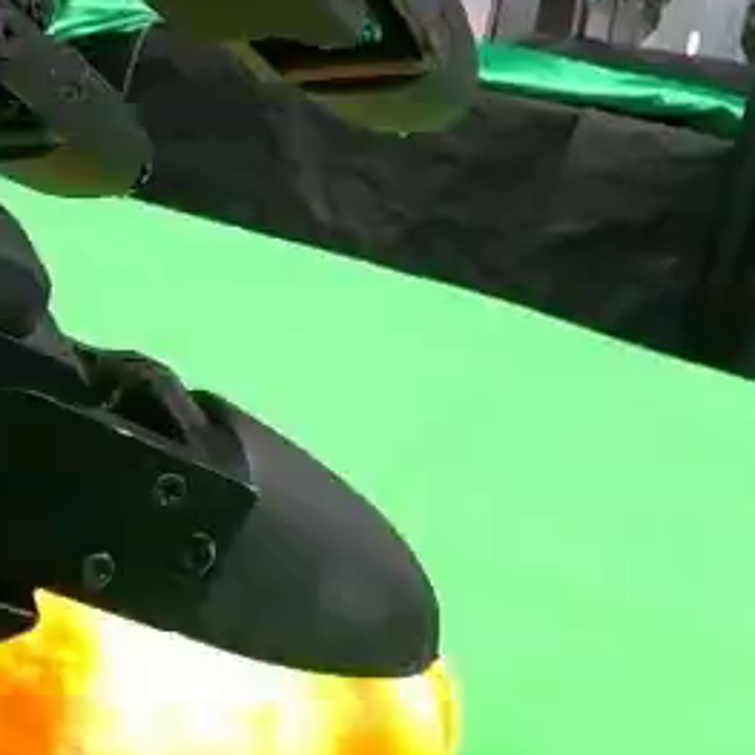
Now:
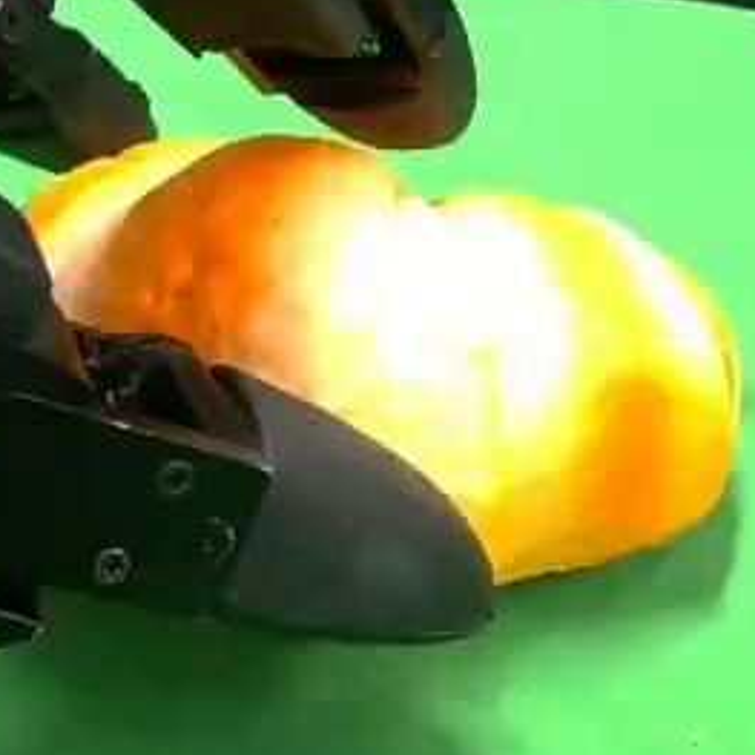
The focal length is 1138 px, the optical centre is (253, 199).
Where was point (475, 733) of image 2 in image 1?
out of view
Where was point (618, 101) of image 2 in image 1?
[421, 408]
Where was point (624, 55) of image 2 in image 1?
[434, 359]
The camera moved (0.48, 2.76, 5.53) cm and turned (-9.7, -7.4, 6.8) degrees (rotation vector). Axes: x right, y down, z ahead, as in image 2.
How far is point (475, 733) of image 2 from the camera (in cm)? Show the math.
Same point in image 1: out of view, so can't triangulate
Depth by eye: about 12.2 cm
